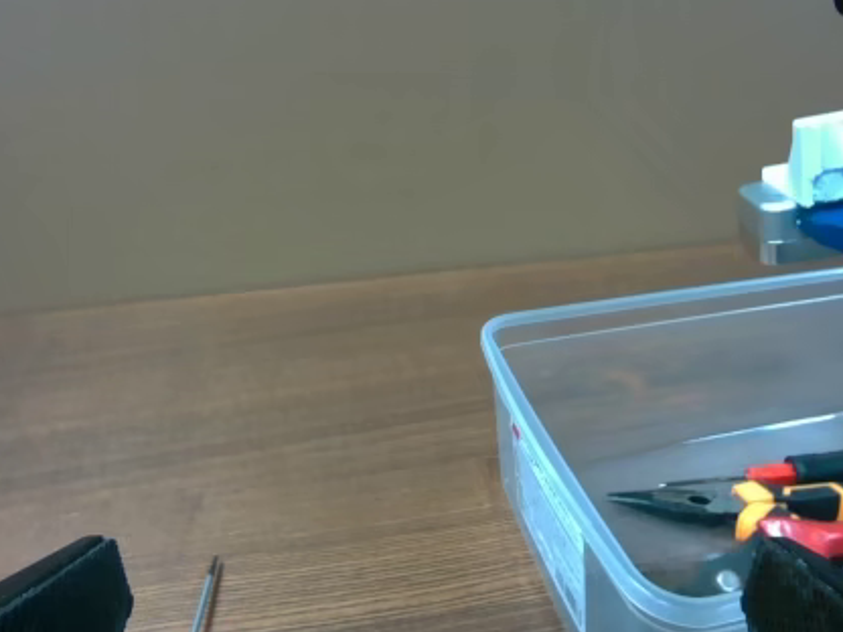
the container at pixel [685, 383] side relative to gripper (left/right): right
end effector approach distance the container: 25.2 cm
